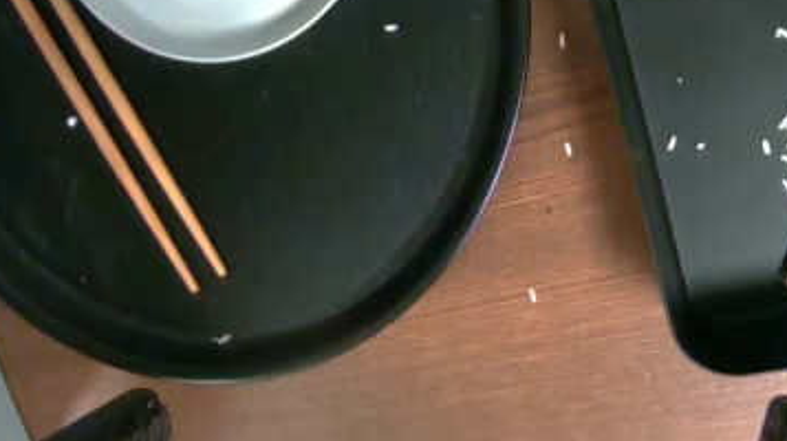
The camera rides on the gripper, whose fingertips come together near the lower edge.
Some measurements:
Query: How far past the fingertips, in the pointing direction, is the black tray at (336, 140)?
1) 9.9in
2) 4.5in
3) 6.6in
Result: 1)
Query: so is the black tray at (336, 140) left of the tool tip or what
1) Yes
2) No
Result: 1)
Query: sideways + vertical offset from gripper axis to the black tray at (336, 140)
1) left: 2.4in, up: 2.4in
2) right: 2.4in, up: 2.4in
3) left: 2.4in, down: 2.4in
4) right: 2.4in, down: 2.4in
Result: 3)
